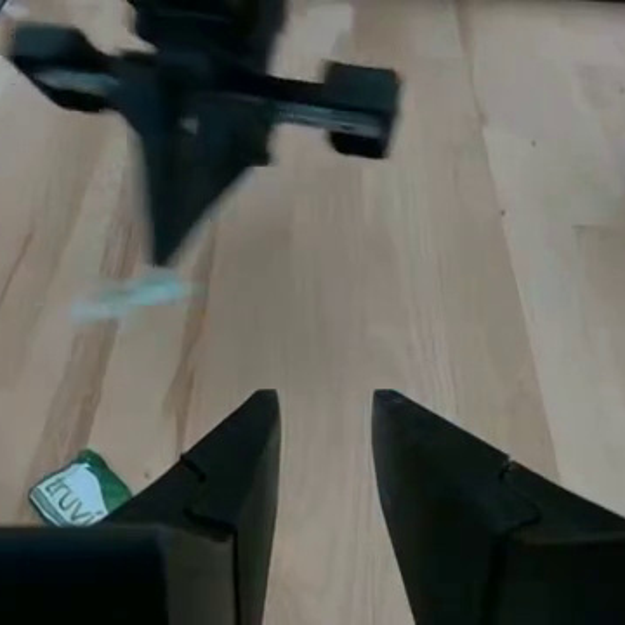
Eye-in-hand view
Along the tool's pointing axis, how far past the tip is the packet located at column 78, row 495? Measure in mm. about 113 mm
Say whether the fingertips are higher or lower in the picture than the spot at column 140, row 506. higher
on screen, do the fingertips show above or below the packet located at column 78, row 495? above
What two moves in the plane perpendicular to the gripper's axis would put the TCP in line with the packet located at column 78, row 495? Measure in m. 0.098 m left, 0.110 m down
